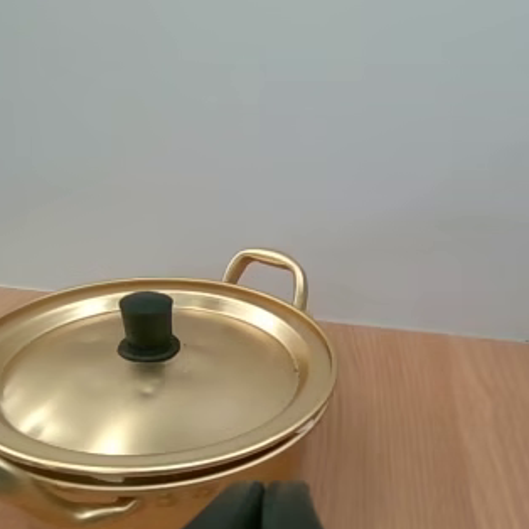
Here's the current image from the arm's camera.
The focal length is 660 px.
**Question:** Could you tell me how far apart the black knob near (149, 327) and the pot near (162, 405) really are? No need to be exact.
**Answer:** 0.04 m.

